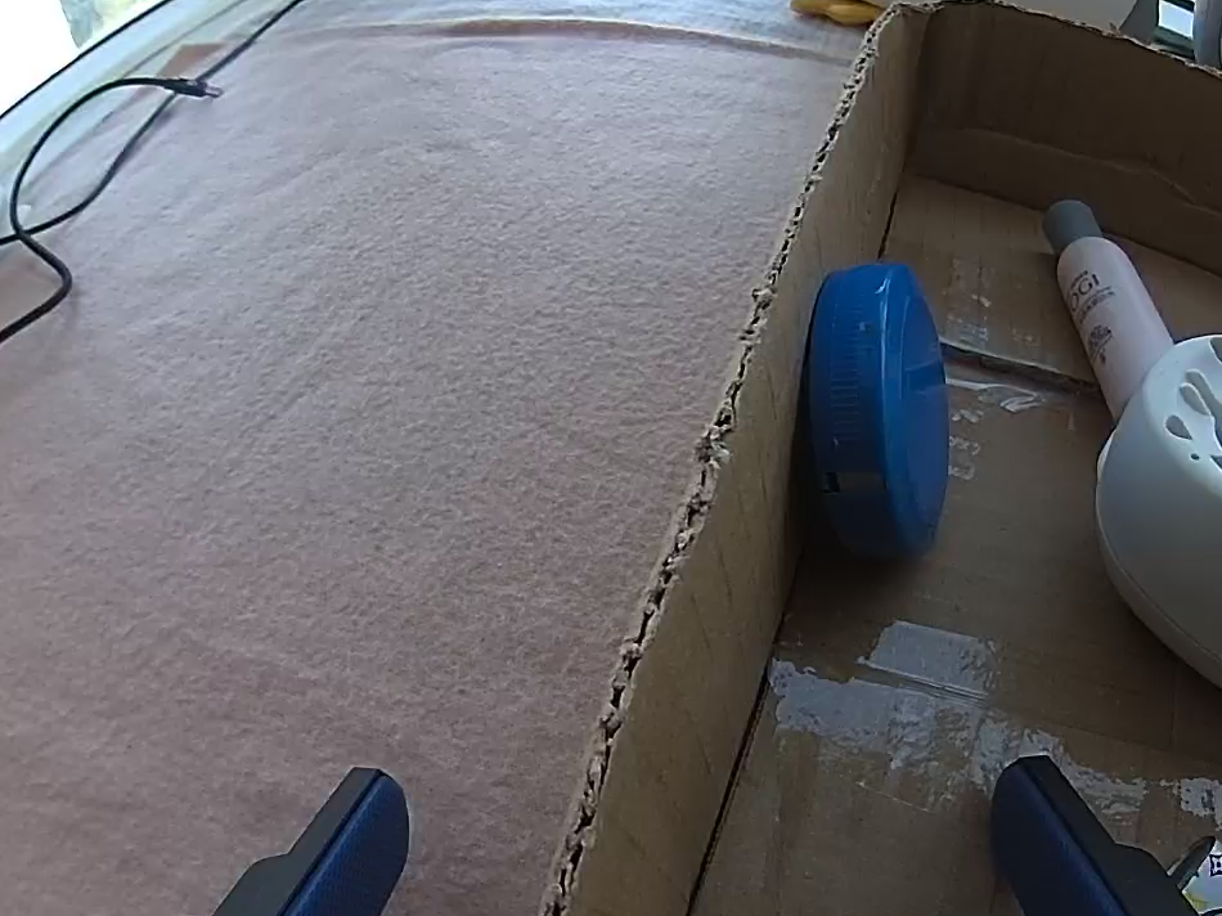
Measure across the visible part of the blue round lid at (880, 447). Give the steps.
Physical size ≈ 4.6 cm
Edge pixels: (865, 264), (889, 554)
Apparent size = √((889 − 865)² + (554 − 264)²) = 291 px
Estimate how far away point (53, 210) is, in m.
0.24
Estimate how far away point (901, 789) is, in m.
0.12
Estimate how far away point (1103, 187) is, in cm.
19.7
